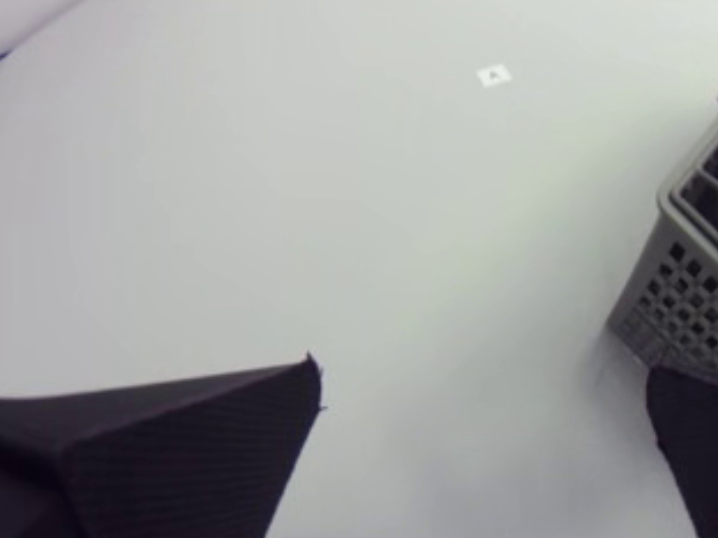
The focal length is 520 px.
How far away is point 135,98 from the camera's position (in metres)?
0.386

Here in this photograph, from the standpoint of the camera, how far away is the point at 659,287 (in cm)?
15.6

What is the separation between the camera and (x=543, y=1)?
0.320 m

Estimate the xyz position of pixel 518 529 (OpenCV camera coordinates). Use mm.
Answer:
(64, 117, 203)

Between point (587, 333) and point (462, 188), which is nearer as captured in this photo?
point (587, 333)

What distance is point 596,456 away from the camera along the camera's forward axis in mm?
206

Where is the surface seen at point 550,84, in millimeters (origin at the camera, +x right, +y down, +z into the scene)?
(113, -113, 288)

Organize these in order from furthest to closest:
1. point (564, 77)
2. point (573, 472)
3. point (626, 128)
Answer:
point (564, 77) > point (626, 128) > point (573, 472)

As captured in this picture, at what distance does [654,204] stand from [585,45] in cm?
12.6

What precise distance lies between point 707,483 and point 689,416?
0.044 ft

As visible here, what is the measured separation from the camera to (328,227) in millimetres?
287

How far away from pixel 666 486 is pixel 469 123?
0.222 meters

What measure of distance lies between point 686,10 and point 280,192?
0.311m

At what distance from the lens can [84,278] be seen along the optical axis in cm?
32.4

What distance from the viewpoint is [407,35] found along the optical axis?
0.334 metres

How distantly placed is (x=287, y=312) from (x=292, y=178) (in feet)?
0.272

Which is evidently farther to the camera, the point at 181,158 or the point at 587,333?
the point at 181,158

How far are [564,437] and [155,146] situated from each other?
321mm

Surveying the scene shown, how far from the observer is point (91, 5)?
49.2cm

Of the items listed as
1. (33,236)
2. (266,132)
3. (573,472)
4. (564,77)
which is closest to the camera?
(573,472)

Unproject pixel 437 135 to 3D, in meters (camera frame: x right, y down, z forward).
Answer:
(0.044, -0.078, 0.294)

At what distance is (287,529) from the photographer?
230mm

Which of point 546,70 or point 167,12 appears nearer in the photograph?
point 546,70
